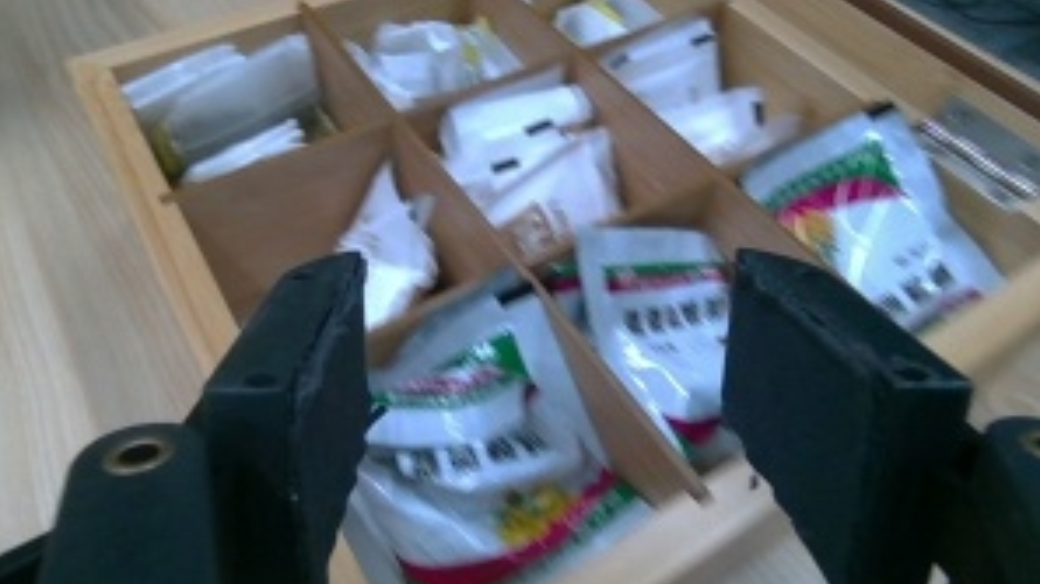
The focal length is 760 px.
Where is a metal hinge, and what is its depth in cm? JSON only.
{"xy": [1010, 173], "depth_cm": 22.7}
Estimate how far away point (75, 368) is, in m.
0.259
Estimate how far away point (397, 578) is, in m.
0.173
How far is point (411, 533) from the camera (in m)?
0.171
